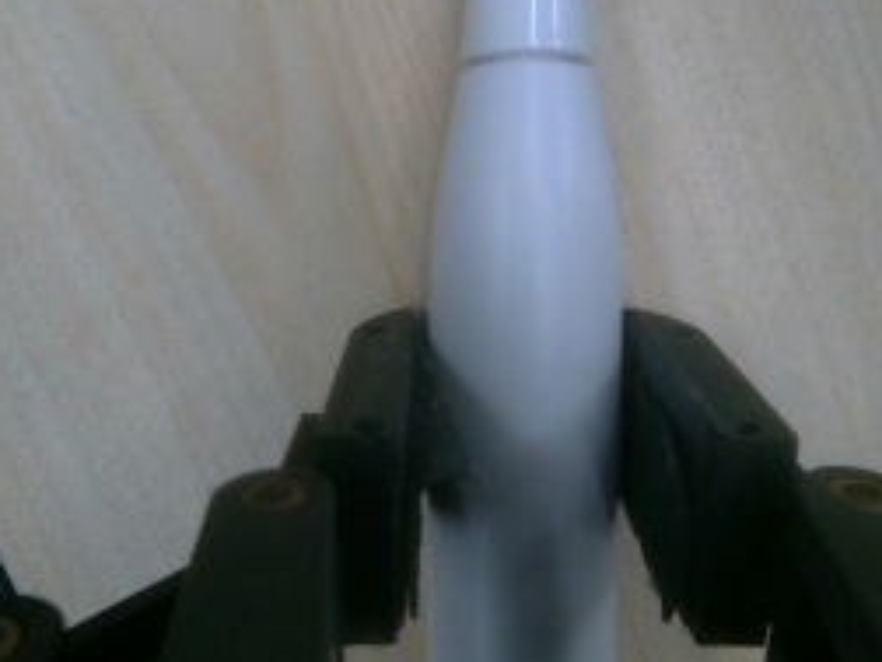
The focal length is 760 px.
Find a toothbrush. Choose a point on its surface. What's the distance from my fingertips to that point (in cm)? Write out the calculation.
Where the fingertips would meet: pixel (510, 362), depth ≈ 11.2 cm
Toothbrush: pixel (526, 243), depth ≈ 8.2 cm
Ahead = object depth - fingertip depth = 8.2 - 11.2 = -3.0 cm
Right of the fingertips ≈ -0.1 cm
Down from the fingertips ≈ -1.5 cm
Total distance = √(ahead² + right² + down²) = √((-3.0)² + (-0.1)² + (-1.5)²) = 3.4 cm
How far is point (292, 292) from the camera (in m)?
0.111
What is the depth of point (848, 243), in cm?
11.0
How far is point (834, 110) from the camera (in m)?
0.106
